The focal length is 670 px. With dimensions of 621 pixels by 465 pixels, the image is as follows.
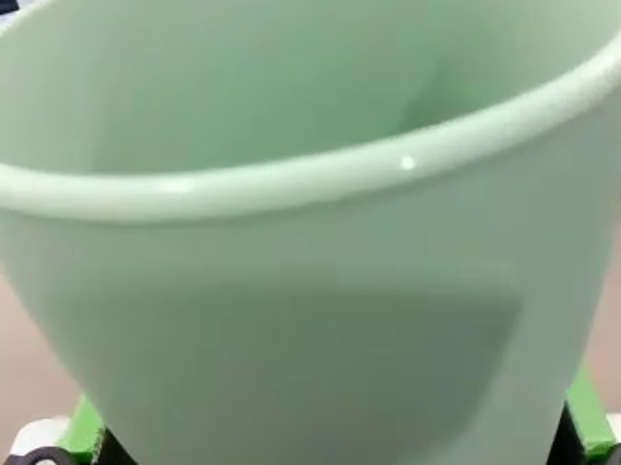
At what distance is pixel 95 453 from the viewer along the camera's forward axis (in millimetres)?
100

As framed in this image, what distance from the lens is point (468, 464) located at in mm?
81

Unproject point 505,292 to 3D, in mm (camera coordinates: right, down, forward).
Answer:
(19, 6, 62)

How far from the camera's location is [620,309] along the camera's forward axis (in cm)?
23.5

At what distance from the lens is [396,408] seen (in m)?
0.069

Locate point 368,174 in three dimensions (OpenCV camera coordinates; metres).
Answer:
(0.004, -0.004, 0.050)

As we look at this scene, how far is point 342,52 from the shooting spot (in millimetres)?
119

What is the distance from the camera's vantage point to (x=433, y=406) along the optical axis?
0.070m

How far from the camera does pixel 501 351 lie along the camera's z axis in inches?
2.67

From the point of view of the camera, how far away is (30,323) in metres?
0.283

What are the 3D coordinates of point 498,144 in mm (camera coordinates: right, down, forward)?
(15, -7, 50)

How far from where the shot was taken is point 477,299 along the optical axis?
61 mm
